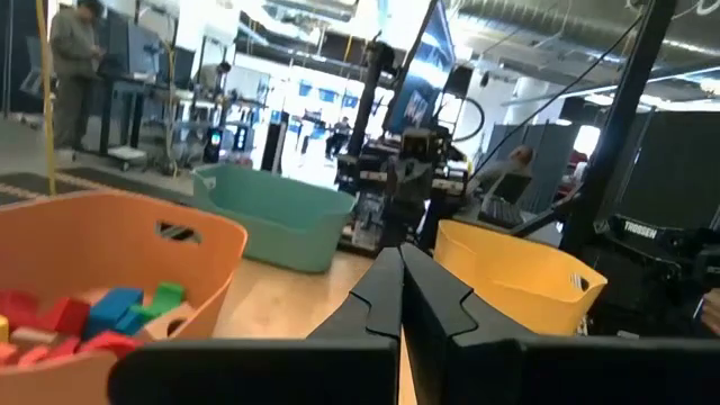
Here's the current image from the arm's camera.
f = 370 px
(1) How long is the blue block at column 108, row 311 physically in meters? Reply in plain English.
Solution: Roughly 0.065 meters at its longest.
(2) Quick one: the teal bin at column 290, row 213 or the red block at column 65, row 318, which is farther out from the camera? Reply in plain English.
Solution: The teal bin is the more distant one.
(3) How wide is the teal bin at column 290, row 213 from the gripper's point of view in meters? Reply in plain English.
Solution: Looks like 0.244 meters.
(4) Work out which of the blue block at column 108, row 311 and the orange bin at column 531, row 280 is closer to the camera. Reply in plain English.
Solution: The blue block is closer to the camera.
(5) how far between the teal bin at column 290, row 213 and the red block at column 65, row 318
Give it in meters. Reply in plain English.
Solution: approx 0.460 meters
